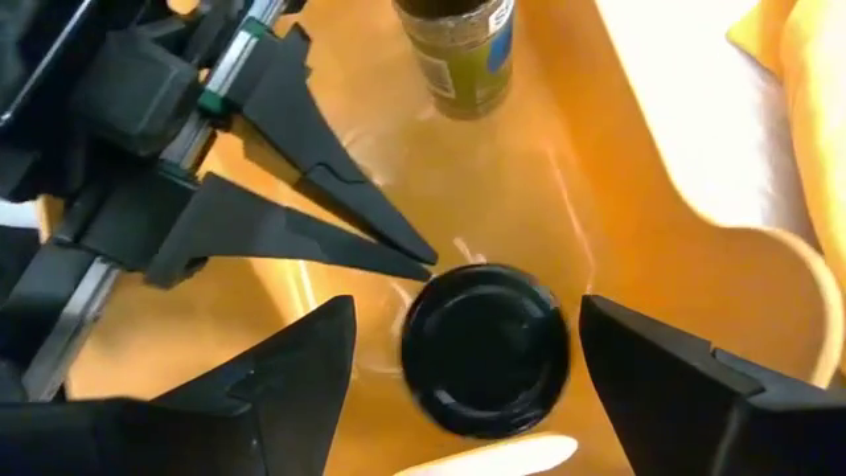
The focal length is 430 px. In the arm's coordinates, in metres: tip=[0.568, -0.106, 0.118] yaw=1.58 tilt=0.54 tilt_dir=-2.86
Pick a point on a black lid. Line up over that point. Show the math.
Black lid: at (487, 348)
Spot straight below the gripper: (474, 311)
Offset right in the image ≈ 0.003 m
Offset up in the image ≈ -0.010 m
Image right, in the arm's axes = (cos(yaw), sin(yaw)) = (cos(1.58), sin(1.58)) = (-0.009, 1.000)
Image up, in the arm's axes = (-sin(yaw), cos(yaw)) = (-1.000, -0.009)
Move = offset right × image right + offset up × image up = 0.003 × (-0.009, 1.000) + (-0.010) × (-1.000, -0.009) = (0.010, 0.003) m
Goal = tip + move = (0.568, -0.106) + (0.010, 0.003) = (0.578, -0.103) m
Length of the move = √(0.010² + 0.003²) = 0.010 m
Lined up before the move (within 0.02 m)? 0.010 < 0.02, so yes
